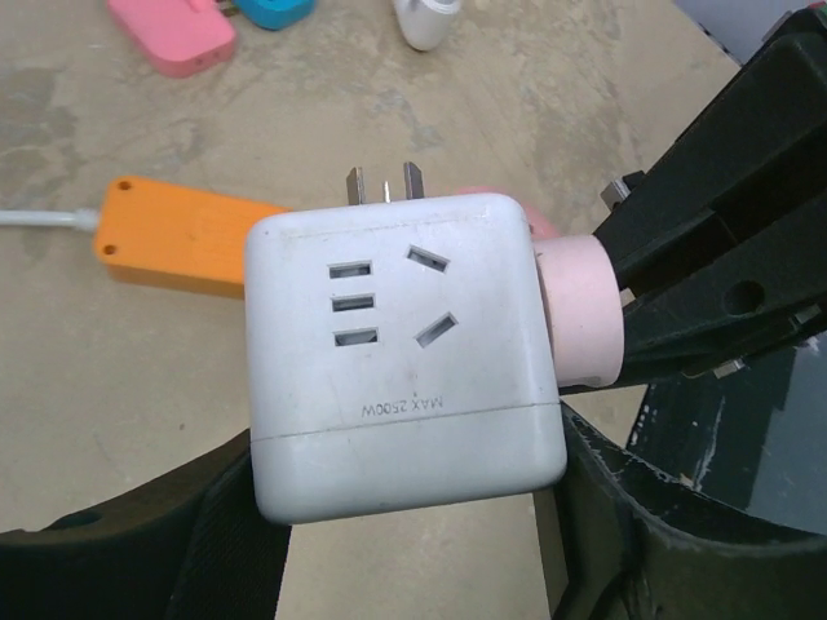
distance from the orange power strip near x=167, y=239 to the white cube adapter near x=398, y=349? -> approx. 23.7 cm
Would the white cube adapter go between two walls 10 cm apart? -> yes
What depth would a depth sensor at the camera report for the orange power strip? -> approx. 28.6 cm
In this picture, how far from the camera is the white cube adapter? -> approx. 9.9 cm
